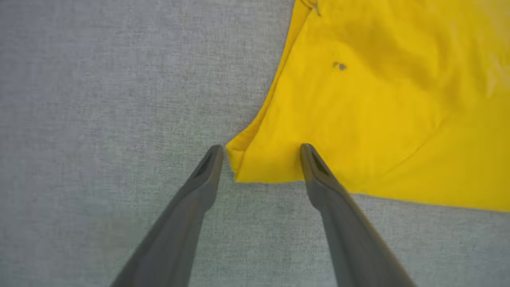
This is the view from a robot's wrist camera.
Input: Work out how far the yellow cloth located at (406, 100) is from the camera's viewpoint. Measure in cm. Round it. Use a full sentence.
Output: In camera coordinates, the yellow cloth located at (406, 100) has a depth of 12 centimetres.
